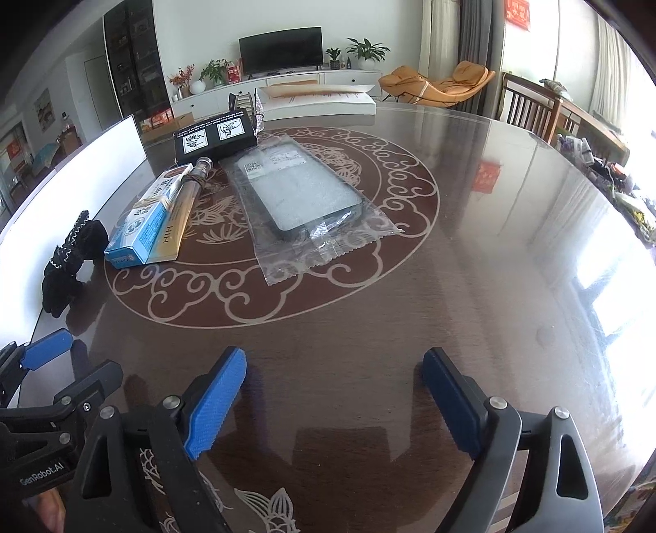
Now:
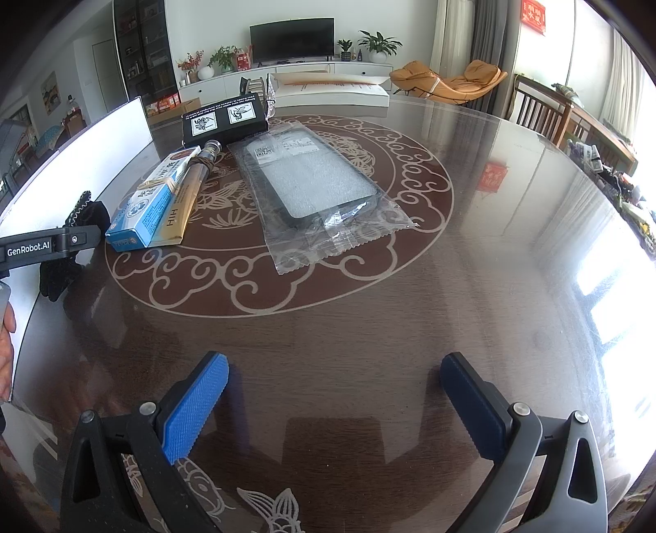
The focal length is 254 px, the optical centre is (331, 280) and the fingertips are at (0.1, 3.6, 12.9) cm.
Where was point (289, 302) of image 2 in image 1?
[279, 311]
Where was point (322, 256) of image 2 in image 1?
[309, 266]
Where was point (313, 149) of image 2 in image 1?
[300, 162]
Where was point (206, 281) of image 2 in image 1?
[201, 294]
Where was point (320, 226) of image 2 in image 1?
[306, 237]
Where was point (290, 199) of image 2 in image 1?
[277, 213]
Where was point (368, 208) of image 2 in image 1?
[353, 217]
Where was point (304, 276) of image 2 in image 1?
[293, 286]
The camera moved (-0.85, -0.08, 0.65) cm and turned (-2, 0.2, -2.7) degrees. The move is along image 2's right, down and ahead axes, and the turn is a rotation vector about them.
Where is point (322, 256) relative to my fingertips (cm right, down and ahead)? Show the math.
Match in image 1: (309, 266)
Lens distortion: small
With the camera's turn undone = (309, 266) rotated by (2, -0.2, 2.7) degrees = (309, 256)
Parallax in x = 309 - 322 = -13 px
Pixels from centre = 309 - 331 = -22 px
Depth = (focal length · move right - pixels from centre · move ahead) / parallax = (254 · (-0.85) - (-22) · 0.65) / (-13) = (-215.9 - (-14.3)) / (-13) = -201.6 / (-13) = 15.5 cm
Right of the camera = (x - centre x) · depth / focal length = (322 - 331) · 15.5 / 254 = -0.5 cm
Down from the camera = (y - centre y) · depth / focal length = (256 - 280) · 15.5 / 254 = -1.5 cm
From the fingertips = (right, down, depth) - fingertips = (-0.5, -1.5, 15.5) - (0.1, 3.6, 12.9) = (-0.6, -5.1, 2.6) cm
Between the fingers? no
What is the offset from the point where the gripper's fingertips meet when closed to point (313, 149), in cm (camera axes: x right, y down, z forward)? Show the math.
Match in image 1: (300, 162)
Lens distortion: too large to triangulate
Estimated depth ≈ 21.6 cm
Right of the camera ≈ -1.8 cm
Down from the camera ≈ -12.4 cm
From the fingertips = (right, down, depth) - fingertips = (-1.8, -12.4, 21.6) - (0.1, 3.6, 12.9) = (-1.9, -16.0, 8.7) cm
Between the fingers? no
